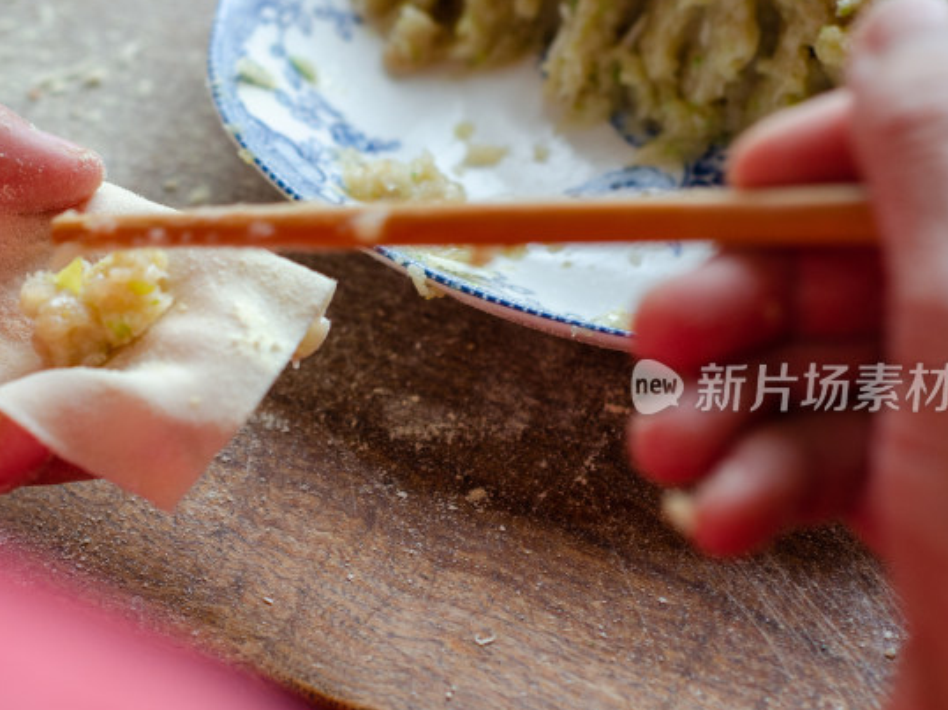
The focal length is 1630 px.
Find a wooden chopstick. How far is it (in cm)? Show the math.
Position in the image: (504, 221)
Endpoints: (53, 228), (864, 214)
Apparent size = sqrt((864 - 53)^2 + (228 - 214)^2) = 811 px
Actual size ≈ 13.7 cm
Distance = focal length * actual size / apparent size = 1630 * 13.7 / 811 = 27.5 cm
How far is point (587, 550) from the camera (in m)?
0.359
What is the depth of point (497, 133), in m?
0.463
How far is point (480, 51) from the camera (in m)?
0.476
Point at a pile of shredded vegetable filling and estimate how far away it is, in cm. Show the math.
Position in the image: (96, 305)
Endpoints: (34, 333), (168, 275)
Apparent size = sqrt((168 - 34)^2 + (333 - 275)^2) = 146 px
Actual size ≈ 3.1 cm
Distance = focal length * actual size / apparent size = 1630 * 3.1 / 146 = 34.6 cm
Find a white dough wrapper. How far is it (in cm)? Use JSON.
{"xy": [74, 407], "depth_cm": 32.2}
